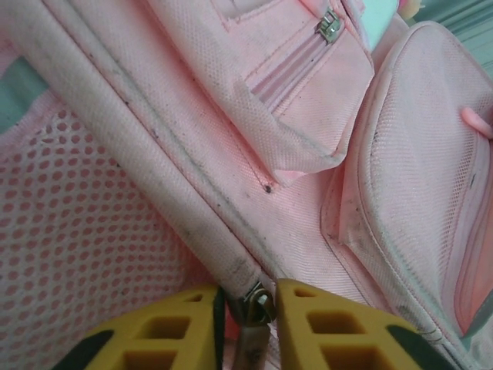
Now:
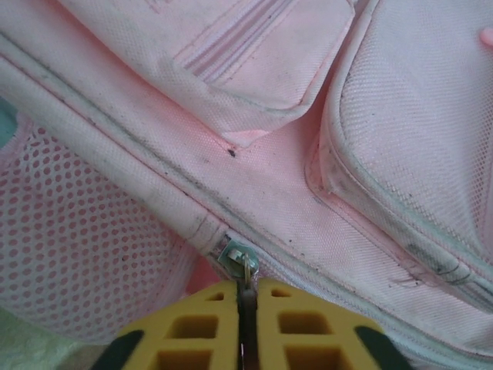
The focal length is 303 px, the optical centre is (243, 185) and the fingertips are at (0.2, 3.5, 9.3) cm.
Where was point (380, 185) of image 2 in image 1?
[395, 251]
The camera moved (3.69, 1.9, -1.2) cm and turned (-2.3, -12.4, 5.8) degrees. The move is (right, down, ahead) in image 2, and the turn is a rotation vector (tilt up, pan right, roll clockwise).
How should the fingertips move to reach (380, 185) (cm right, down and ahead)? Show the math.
In image 1: (395, 251)
Lens distortion: small
Without the rotation = (395, 251) rotated by (2.3, 12.4, -5.8) degrees = (494, 226)
Disparity in x = 494 - 380 = 114 px
Pixels from centre = 494 - 243 = 251 px
Depth = (focal length * move right - pixels from centre * move ahead) / disparity = (303 * 3.69 - 251 * (-1.2)) / 114 = (1118.07 - (-301.2)) / 114 = 1419.27 / 114 = 12.4 cm
Right of the camera = (x - centre x) * depth / focal length = (380 - 243) * 12.4 / 303 = 5.6 cm
Down from the camera = (y - centre y) * depth / focal length = (185 - 185) * 12.4 / 303 = 0.0 cm
Offset = (right, down, depth) - fingertips = (5.6, 0.0, 12.4) - (0.2, 3.5, 9.3) = (5.4, -3.5, 3.1) cm
Between the fingers? no
